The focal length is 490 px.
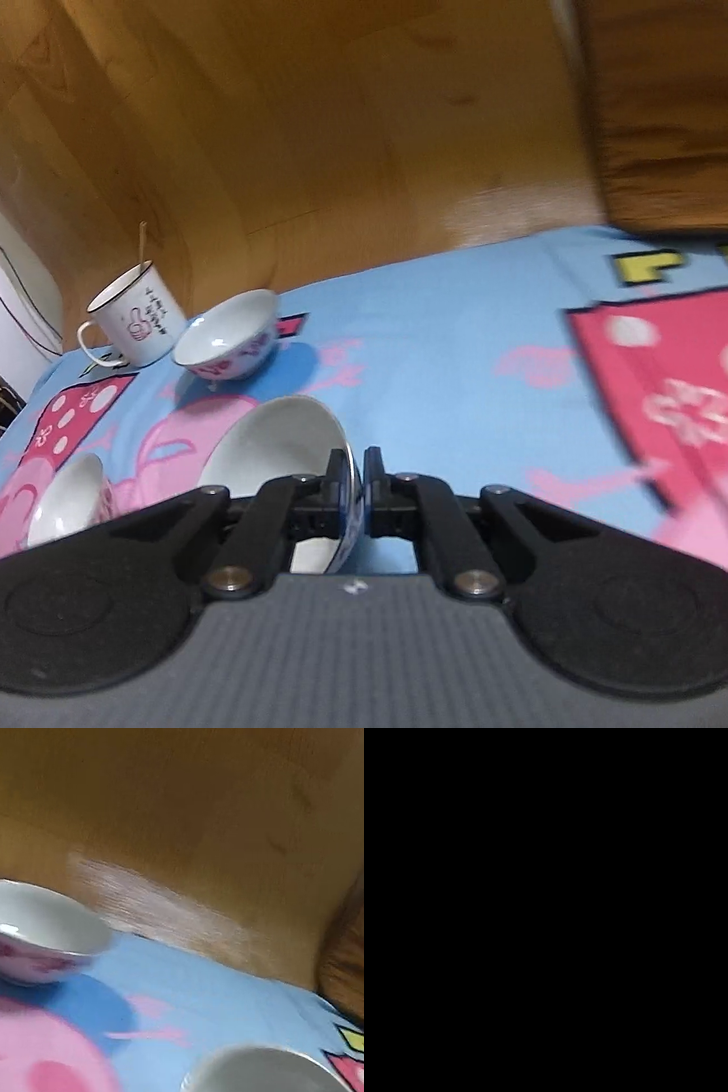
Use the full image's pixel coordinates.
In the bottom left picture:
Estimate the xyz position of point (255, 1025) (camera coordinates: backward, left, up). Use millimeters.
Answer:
(-345, -54, -82)

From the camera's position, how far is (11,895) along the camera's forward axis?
29.2cm

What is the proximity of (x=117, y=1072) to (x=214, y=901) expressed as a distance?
0.863 ft

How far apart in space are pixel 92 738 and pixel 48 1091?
0.298 m

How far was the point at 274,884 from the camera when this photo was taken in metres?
0.479

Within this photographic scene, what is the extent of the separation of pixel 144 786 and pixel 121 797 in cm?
2.2

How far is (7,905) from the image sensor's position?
0.288 meters

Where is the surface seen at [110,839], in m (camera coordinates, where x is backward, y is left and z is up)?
(-0.431, 0.063, 0.065)

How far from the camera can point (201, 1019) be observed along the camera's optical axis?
0.317 m

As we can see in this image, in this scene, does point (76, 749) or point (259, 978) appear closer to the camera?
point (76, 749)

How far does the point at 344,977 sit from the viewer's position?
1.635 ft

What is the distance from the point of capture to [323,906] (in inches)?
19.71

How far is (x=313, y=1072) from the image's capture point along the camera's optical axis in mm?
186

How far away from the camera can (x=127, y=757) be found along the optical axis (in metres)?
0.406

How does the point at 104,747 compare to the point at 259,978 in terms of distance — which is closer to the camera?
the point at 104,747

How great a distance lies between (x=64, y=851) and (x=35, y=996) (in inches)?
7.34

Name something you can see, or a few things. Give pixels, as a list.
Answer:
- pink-patterned bowl [34, 930]

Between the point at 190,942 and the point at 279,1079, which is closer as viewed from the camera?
the point at 279,1079
